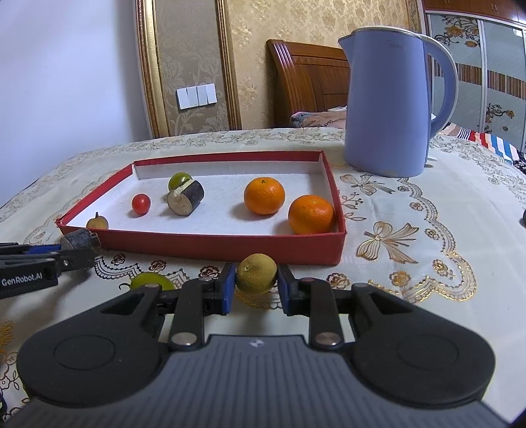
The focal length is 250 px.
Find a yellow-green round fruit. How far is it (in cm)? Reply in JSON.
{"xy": [256, 274], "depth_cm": 13.1}
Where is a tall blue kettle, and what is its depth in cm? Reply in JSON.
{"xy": [390, 126], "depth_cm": 30.9}
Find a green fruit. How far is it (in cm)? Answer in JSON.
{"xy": [179, 178], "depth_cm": 31.1}
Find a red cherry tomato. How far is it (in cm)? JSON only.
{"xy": [141, 202], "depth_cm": 28.8}
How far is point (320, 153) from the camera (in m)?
0.33
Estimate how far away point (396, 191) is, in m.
0.29
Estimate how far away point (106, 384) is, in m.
0.04
